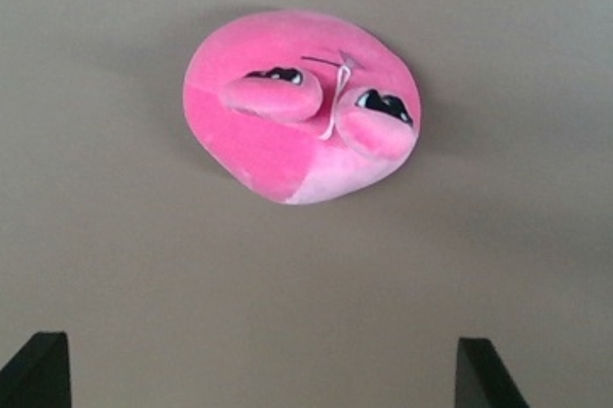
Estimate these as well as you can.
TCP lateral offset to the pink toy at [300, 124] (inches; use signs: + is right) = +0.3
the pink toy at [300, 124] depth along approach from the fingertips (inches) = 11.0
Aim at the pink toy at [300, 124] image vertical direction = up
